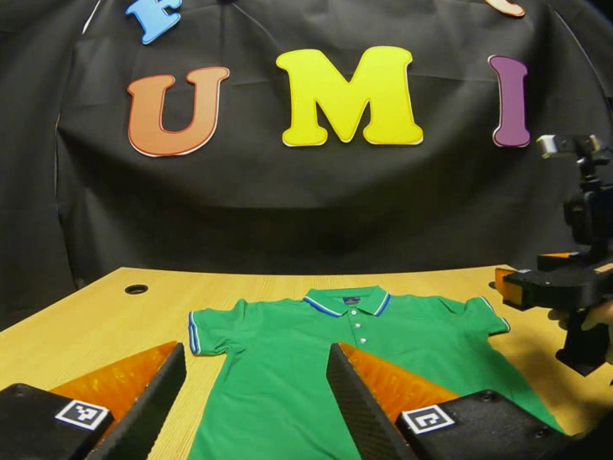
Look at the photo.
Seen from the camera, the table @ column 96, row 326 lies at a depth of 332 mm.
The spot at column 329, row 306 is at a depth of 471 mm.
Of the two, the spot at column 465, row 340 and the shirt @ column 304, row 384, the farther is the spot at column 465, row 340.
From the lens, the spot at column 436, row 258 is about 648 mm away.
